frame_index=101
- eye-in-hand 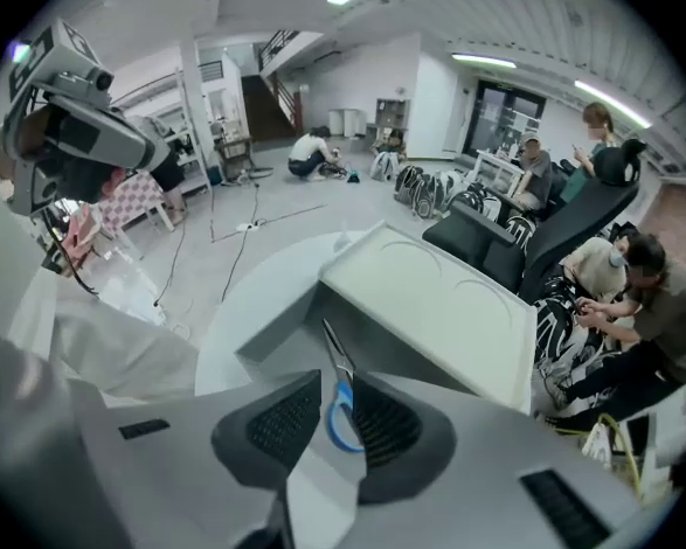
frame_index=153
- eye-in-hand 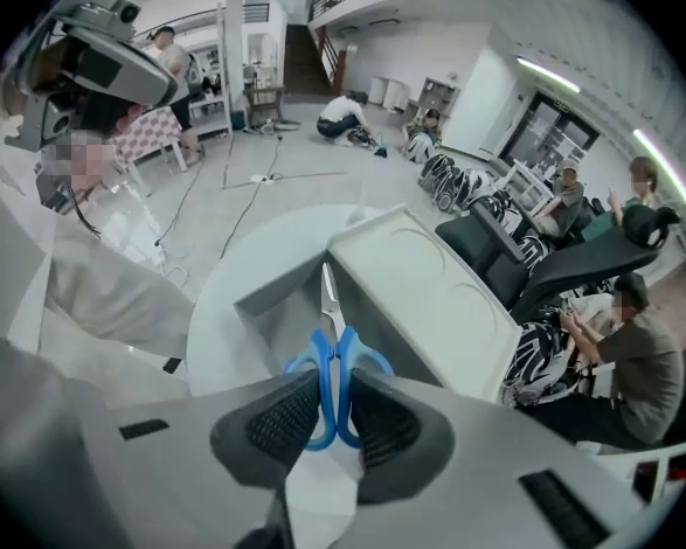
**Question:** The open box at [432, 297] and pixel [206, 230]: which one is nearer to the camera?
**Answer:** Depth-wise, of the open box at [432, 297] and pixel [206, 230], the nearer is the open box at [432, 297].

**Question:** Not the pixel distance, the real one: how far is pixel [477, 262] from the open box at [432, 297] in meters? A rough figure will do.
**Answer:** The estimated distance from the open box at [432, 297] to pixel [477, 262] is 0.5 meters.

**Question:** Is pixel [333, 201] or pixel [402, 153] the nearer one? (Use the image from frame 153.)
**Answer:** For pixel [333, 201] versus pixel [402, 153], closer to the camera is pixel [333, 201].

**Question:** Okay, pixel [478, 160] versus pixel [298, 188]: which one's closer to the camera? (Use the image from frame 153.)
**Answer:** Checking pixel [478, 160] against pixel [298, 188], the one with less depth is pixel [298, 188].

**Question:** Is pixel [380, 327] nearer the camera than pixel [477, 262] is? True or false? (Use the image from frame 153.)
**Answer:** True

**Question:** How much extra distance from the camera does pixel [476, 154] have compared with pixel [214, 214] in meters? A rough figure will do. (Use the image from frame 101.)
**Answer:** The front-to-back separation from pixel [214, 214] back to pixel [476, 154] is 2.0 meters.

